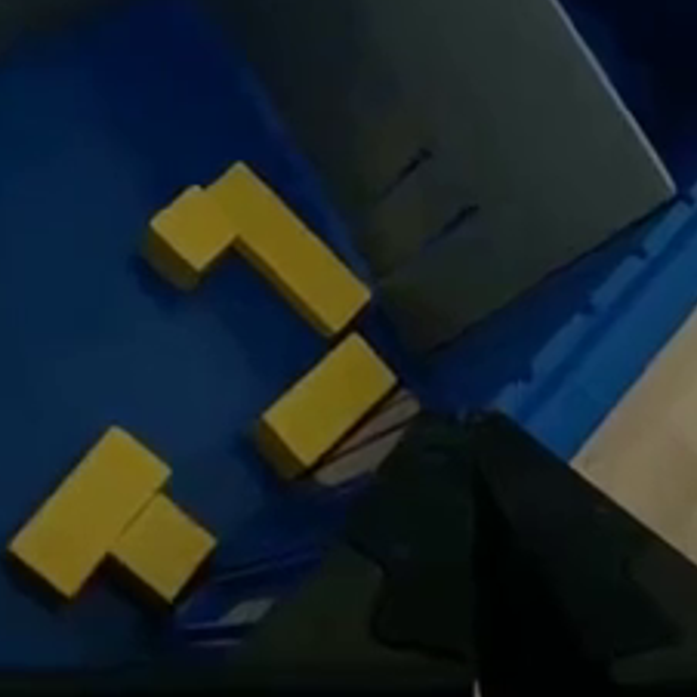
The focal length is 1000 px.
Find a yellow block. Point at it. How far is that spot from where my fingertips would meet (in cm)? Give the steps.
Where the fingertips would meet: at (469, 455), depth ≈ 11.0 cm
Yellow block: at (78, 522), depth ≈ 36.4 cm
Forward = object depth - fingertip depth = 36.4 - 11.0 = 25.4 cm
Right of the fingertips ≈ -11.9 cm
Down from the fingertips ≈ 6.9 cm
Straight-line distance = √(forward² + right² + down²) = √(25.4² + (-11.9)² + 6.9²) = 28.9 cm
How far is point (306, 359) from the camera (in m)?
0.443
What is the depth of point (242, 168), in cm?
43.8
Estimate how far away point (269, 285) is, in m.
0.449
